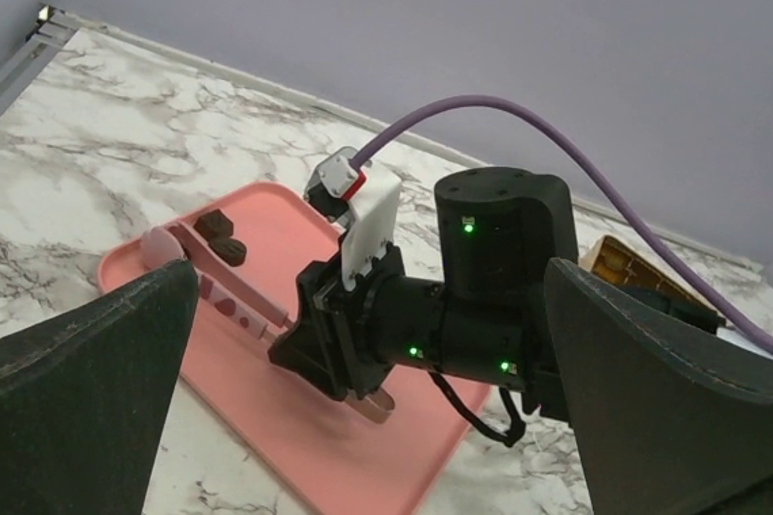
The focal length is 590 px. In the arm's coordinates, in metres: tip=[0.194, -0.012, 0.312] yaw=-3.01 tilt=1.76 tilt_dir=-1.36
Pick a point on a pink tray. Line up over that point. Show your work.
Pink tray: at (361, 468)
Where the gripper would land: below the image
Offset right in the image ≈ 0.117 m
Offset up in the image ≈ 0.113 m
Image right, in the arm's axes = (cos(yaw), sin(yaw)) = (cos(-3.01), sin(-3.01)) = (-0.991, -0.131)
Image up, in the arm's axes = (-sin(yaw), cos(yaw)) = (0.131, -0.991)
Move = offset right * image right + offset up * image up = 0.117 * (-0.991, -0.131) + 0.113 * (0.131, -0.991) = (-0.101, -0.127) m
New position = tip + move = (0.194, -0.012) + (-0.101, -0.127) = (0.093, -0.139) m
Length of the move = sqrt((-0.101)^2 + (-0.127)^2) = 0.162 m
Lined up before the move (within 0.02 m)? 0.162 >= 0.02, so no
